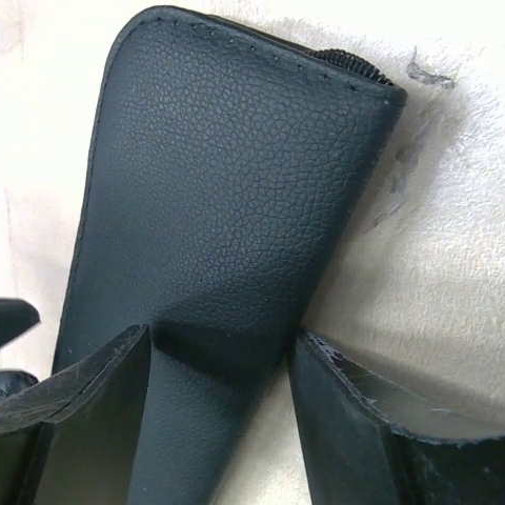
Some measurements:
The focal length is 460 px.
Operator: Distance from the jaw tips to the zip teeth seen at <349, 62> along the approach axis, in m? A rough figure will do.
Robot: 0.03 m more.
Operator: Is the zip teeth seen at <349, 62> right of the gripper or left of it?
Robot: Hmm, right.
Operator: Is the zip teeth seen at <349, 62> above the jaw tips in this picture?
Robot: Yes.
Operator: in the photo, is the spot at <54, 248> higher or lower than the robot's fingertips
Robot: In the photo, the spot at <54, 248> appears higher than the robot's fingertips.
